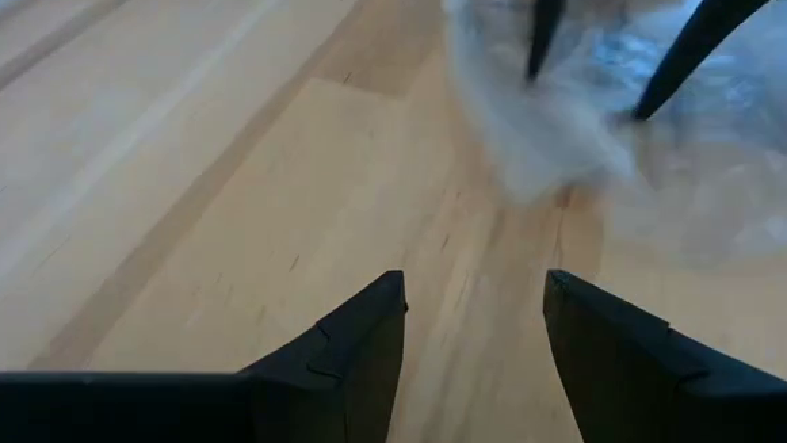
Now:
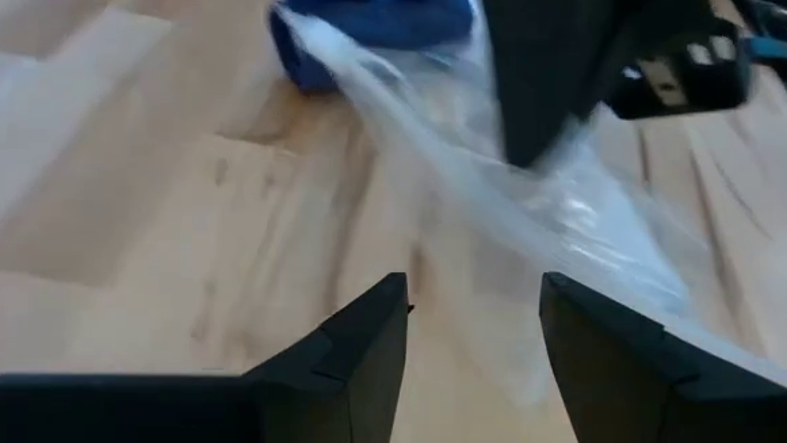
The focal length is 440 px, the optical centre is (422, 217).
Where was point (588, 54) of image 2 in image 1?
out of view
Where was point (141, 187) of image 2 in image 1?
[411, 39]
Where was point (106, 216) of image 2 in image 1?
[387, 55]
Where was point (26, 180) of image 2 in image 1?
[326, 28]
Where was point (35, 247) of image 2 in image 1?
[339, 70]
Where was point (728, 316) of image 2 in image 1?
out of view
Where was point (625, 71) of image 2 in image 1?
moved
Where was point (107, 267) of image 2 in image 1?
[393, 88]
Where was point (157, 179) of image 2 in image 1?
[423, 34]
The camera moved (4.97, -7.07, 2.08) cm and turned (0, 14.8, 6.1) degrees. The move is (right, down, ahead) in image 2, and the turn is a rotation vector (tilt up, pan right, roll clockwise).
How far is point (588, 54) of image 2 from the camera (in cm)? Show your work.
Match in image 1: out of view, so can't triangulate
Estimated depth ≈ 12.3 cm
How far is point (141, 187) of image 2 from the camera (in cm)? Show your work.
Match in image 1: (411, 39)
Lens distortion: small
With the camera's turn undone = (411, 39) rotated by (0, -14.8, -6.1) degrees = (274, 39)
Parallax in y = 39 - 187 = -148 px
Pixels from centre = 39 - 217 = -178 px
Depth = (focal length · move down - pixels from centre · move ahead) / parallax = (440 · (-7.07) - (-178) · 2.08) / (-148) = (-3110.8 - (-370.24)) / (-148) = -2740.56 / (-148) = 18.5 cm
